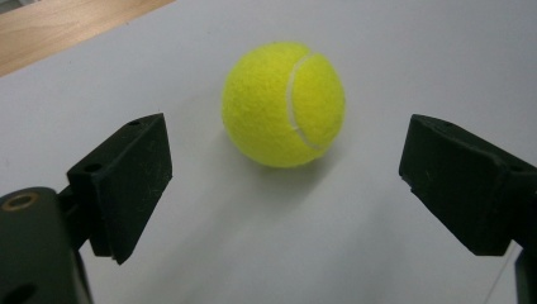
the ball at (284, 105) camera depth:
12 cm
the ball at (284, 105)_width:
6 cm
